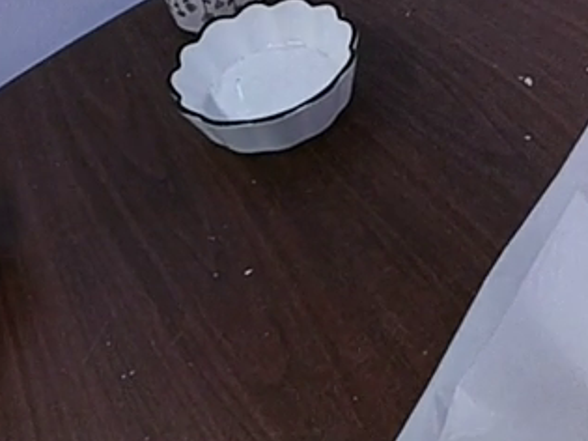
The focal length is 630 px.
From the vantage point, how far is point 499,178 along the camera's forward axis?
38.4cm

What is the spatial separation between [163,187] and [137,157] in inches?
1.74

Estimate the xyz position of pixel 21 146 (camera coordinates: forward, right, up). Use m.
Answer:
(0.522, -0.241, 0.063)

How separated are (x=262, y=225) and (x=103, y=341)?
12.6 cm

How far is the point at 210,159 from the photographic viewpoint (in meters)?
0.453

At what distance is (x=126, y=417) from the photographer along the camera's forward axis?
34.7 centimetres

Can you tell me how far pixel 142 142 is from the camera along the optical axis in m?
0.483

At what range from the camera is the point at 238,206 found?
0.421m

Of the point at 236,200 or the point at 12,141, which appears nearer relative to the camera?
the point at 236,200

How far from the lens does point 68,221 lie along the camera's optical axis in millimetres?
453

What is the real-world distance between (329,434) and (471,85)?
0.263 meters

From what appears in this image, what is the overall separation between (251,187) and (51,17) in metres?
0.375

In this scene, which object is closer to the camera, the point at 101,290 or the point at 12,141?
the point at 101,290

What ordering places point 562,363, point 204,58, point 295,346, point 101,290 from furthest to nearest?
point 204,58
point 101,290
point 295,346
point 562,363

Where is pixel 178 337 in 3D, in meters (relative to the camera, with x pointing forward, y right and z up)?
(0.371, -0.069, -0.070)

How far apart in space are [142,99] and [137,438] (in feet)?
0.945

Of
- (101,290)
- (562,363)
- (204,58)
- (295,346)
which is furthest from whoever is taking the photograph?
(204,58)

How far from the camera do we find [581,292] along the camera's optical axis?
0.148 m

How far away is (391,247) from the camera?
37.4 cm

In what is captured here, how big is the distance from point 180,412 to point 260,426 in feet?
0.161

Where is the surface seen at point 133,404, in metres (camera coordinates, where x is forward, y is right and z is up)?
(0.352, -0.093, -0.107)

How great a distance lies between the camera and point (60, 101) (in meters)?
0.548

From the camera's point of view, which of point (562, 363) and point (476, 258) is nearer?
point (562, 363)
